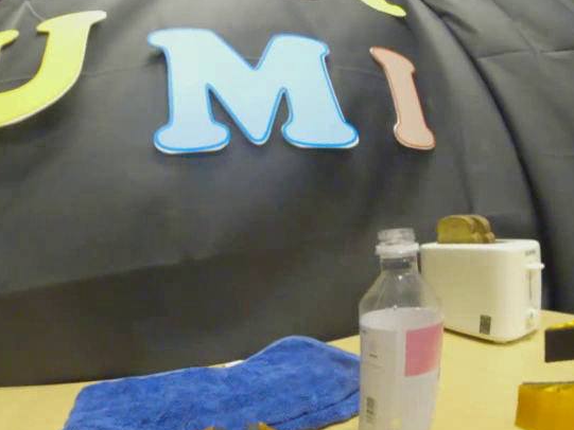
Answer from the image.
Comparing pixel (380, 394) with pixel (298, 269), the object at greater depth is pixel (298, 269).
Along the camera's viewing axis, pixel (59, 190) is 45 centimetres out.
As far as I can tell, the bottle seen at (399, 370) is 20 centimetres from the camera.
The picture puts pixel (122, 148) at a depth of 50 centimetres.
Pixel (193, 165) lies at roughly 53 centimetres from the camera.
The segment joining the bottle seen at (399, 370) and pixel (158, 33) has a length of 71 centimetres.
In camera coordinates, pixel (283, 265) has a depth of 55 centimetres.
